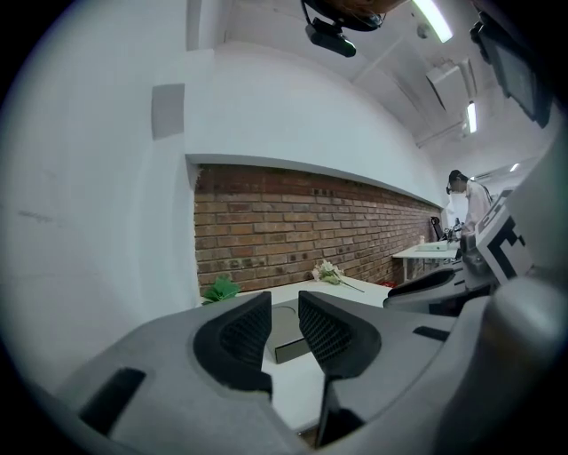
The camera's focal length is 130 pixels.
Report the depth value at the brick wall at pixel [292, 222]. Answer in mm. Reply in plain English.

It's 793 millimeters away.

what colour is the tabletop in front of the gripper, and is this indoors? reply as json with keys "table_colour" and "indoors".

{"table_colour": "white", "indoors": true}

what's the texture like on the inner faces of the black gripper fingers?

they're covered in ridges.

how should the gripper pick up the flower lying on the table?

grip it gently by the stem so the pale petals don't get crushed.

